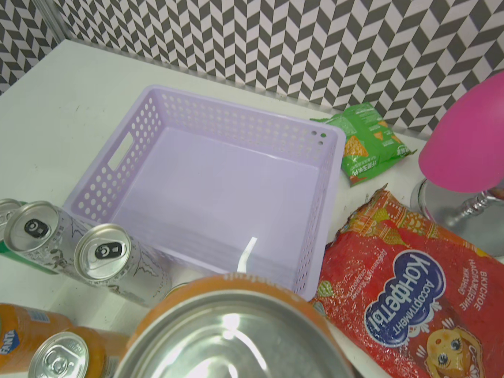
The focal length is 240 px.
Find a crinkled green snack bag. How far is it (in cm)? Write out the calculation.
Position in the image: (375, 149)
Edge pixels: (347, 107), (384, 170)
Size in the image = sqrt((384 - 347)^2 + (170 - 107)^2) = 73 px
Actual size ≈ 13.2 cm
Depth = focal length * actual size / size in the image = 240 * 13.2 / 73 = 43.4 cm
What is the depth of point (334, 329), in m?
0.327
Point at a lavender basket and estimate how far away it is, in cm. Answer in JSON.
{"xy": [207, 173], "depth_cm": 44.1}
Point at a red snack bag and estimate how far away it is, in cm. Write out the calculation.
Position in the image: (429, 304)
Edge pixels: (393, 376), (476, 247)
Size in the image = sqrt((476 - 393)^2 + (376 - 247)^2) = 153 px
Actual size ≈ 19.8 cm
Depth = focal length * actual size / size in the image = 240 * 19.8 / 153 = 31.1 cm
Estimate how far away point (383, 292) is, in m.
0.308
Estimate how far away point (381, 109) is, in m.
0.460
